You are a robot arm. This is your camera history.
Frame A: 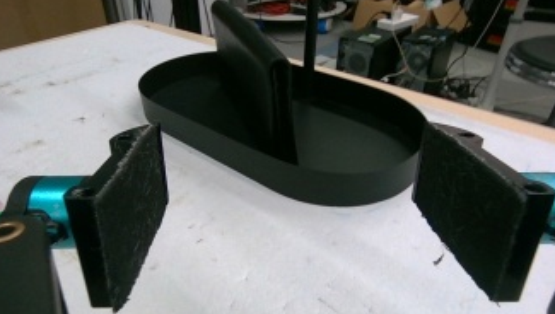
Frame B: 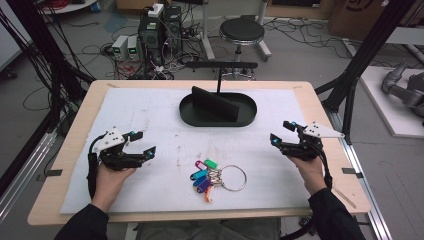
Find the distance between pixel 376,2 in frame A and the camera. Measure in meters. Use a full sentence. Measured from the camera, pixel 376,2 in frame A is 2.448m away.
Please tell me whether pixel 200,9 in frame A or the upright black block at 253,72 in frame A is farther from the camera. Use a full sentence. In terms of distance to the camera, between pixel 200,9 in frame A and the upright black block at 253,72 in frame A the larger belongs to pixel 200,9 in frame A.
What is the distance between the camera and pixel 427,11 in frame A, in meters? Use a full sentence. In camera coordinates, pixel 427,11 in frame A has a depth of 2.263m.
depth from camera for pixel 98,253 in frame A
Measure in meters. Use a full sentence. The z-distance from the camera to pixel 98,253 in frame A is 0.071m.
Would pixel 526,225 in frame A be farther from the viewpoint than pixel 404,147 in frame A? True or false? false
